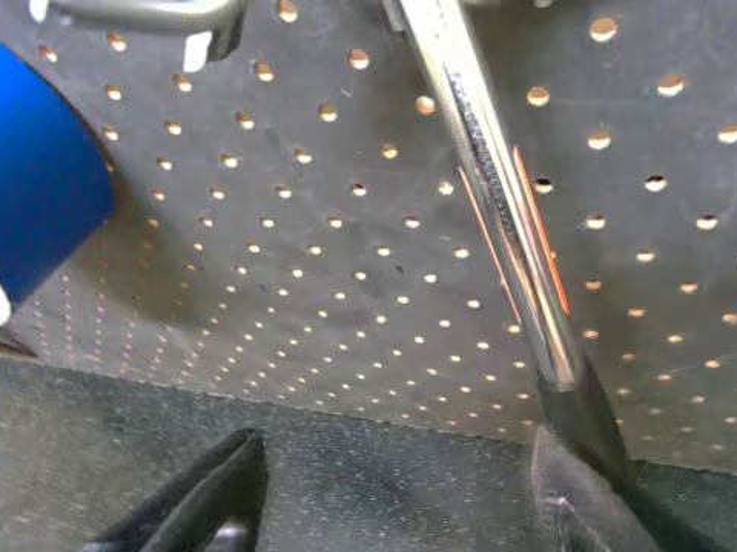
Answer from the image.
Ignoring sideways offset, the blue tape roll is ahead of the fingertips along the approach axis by 2.3 inches.
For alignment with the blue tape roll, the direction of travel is left.
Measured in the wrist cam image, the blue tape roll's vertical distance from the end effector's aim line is 1.2 inches up.
